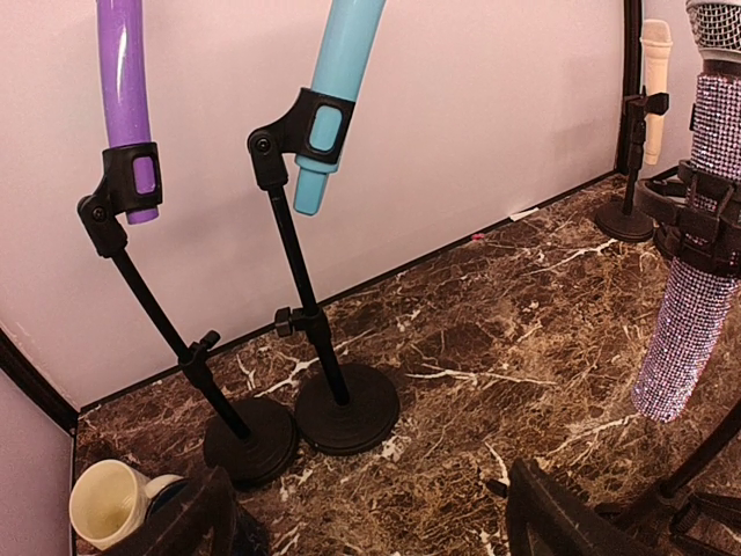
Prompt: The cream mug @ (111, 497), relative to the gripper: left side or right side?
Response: Left

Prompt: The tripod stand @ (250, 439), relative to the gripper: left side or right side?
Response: Left

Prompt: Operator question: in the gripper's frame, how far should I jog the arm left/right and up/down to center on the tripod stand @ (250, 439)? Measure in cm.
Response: 12.0 cm to the left; 22.5 cm down

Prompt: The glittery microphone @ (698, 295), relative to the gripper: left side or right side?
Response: Right

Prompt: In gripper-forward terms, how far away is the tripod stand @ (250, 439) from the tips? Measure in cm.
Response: 22.2 cm

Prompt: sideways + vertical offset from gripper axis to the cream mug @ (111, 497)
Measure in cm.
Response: 25.8 cm to the left; 24.1 cm down

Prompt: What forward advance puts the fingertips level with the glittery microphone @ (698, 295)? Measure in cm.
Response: 6.2 cm

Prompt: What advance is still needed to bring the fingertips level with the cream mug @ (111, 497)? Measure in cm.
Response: 12.7 cm

